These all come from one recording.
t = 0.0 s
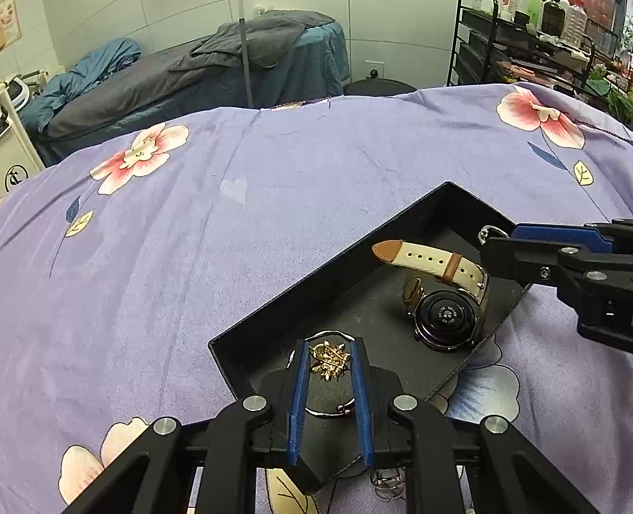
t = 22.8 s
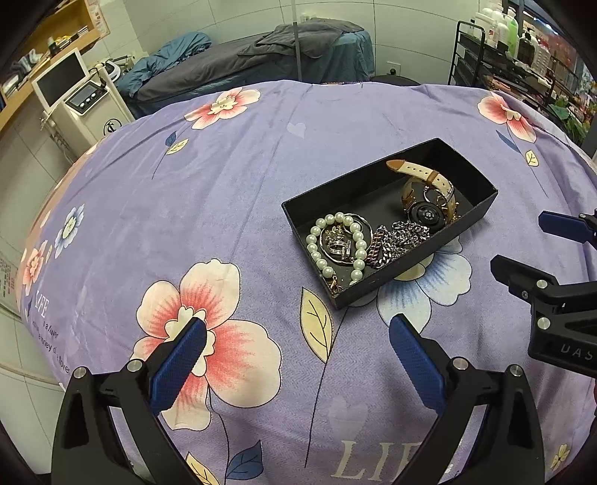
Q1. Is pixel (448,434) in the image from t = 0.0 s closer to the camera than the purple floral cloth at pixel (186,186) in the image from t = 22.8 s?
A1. Yes.

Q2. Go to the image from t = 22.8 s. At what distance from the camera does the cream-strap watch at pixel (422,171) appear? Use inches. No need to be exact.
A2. 6 in.

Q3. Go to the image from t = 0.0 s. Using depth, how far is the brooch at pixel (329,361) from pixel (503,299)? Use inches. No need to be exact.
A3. 5 in.

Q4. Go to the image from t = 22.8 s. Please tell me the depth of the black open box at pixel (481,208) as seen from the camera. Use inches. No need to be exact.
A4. 6 in.

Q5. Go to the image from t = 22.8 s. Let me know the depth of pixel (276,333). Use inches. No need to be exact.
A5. 7 in.

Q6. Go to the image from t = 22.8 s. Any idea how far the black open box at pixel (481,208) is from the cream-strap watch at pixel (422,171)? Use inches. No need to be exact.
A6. 3 in.

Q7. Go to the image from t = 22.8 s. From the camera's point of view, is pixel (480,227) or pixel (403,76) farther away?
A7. Pixel (403,76).

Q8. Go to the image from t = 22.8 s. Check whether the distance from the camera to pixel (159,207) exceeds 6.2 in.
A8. Yes.

